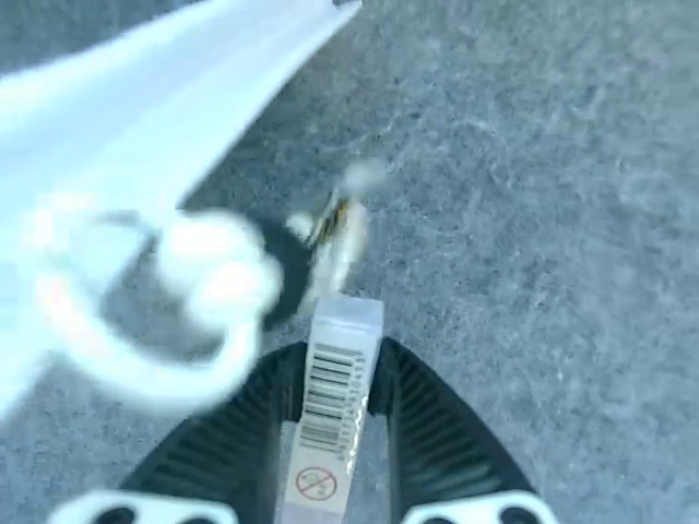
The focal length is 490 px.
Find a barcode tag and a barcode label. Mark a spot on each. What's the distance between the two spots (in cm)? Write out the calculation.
Barcode tag: at (347, 324), depth ≈ 11.8 cm
Barcode label: at (333, 388), depth ≈ 12.3 cm
Difference in the image plane ≈ 1.7 cm
Depth difference = 12.3 - 11.8 = 0.5 cm
Distance = √(difference in the image plane² + depth difference²) = √(1.7² + 0.5²) = 1.8 cm
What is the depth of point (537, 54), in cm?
18.1
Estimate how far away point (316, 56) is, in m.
0.20
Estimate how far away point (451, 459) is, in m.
0.09
